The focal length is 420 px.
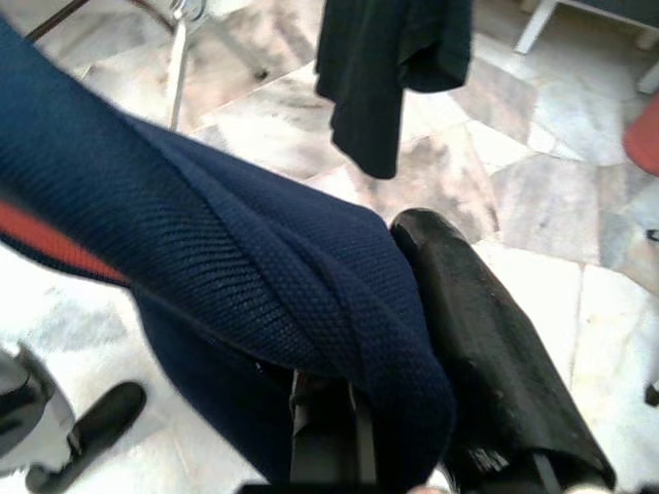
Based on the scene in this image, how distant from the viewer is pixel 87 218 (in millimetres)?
68

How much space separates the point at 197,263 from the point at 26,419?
434 millimetres

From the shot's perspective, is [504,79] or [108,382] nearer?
[108,382]

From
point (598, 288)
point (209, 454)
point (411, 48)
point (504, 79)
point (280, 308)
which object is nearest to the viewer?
point (280, 308)

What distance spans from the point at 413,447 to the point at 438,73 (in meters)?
0.504

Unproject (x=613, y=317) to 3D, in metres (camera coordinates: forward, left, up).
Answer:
(0.851, -0.578, -0.153)

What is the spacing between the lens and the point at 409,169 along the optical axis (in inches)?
38.19

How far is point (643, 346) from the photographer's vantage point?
2.716ft

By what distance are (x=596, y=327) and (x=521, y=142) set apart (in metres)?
0.478

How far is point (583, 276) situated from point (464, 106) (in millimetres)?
509

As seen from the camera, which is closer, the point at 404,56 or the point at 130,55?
the point at 404,56

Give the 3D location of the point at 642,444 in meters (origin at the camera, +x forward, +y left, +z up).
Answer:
(0.742, -0.552, -0.360)

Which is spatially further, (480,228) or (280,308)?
(480,228)

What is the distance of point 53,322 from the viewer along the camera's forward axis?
712 millimetres

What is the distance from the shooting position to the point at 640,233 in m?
0.954

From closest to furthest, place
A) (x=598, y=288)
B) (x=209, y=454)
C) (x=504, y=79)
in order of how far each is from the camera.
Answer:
(x=209, y=454), (x=598, y=288), (x=504, y=79)

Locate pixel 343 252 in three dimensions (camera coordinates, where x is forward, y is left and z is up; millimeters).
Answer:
(67, -2, -2)

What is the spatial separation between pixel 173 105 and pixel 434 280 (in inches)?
33.61

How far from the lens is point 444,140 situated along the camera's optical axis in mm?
1021

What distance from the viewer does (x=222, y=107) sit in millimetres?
1010

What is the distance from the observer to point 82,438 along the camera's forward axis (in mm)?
596

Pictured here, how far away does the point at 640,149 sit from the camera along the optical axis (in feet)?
3.346
